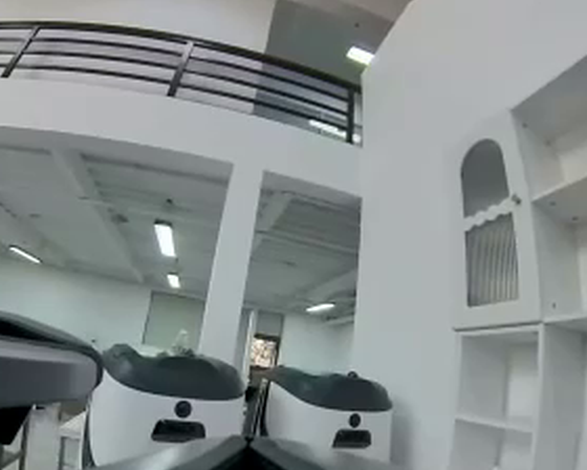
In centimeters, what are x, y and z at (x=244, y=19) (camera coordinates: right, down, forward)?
(-47.3, -236.9, 319.7)

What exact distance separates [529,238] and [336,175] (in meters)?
1.747

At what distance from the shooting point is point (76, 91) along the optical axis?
1.922 meters

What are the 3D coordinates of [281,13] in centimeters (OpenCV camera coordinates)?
(-7.6, -266.5, 352.7)

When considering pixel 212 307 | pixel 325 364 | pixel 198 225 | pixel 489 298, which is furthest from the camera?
pixel 325 364

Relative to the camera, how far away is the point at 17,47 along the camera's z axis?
6.921ft

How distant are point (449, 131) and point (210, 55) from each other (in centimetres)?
216.8

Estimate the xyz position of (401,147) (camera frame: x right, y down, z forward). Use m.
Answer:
(0.685, -0.559, 2.002)

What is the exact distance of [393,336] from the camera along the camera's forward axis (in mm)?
1627

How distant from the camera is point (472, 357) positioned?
881mm

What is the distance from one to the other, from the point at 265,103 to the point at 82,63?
1.609 metres

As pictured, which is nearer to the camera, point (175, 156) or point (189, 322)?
point (175, 156)

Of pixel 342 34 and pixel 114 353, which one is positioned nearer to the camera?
pixel 114 353

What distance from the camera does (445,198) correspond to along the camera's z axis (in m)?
1.504

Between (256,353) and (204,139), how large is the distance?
4.082 metres

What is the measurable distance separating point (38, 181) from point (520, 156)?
13.051 ft

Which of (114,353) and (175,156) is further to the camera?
(175,156)

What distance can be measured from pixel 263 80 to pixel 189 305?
432.9 centimetres

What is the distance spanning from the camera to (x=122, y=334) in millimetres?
5359

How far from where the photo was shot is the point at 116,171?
9.037 ft

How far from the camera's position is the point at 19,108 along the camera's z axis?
1.758m

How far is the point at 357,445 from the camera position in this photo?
3.441 ft

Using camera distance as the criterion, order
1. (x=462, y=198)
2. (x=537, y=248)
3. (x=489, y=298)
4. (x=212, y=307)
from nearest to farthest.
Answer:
(x=537, y=248), (x=489, y=298), (x=462, y=198), (x=212, y=307)
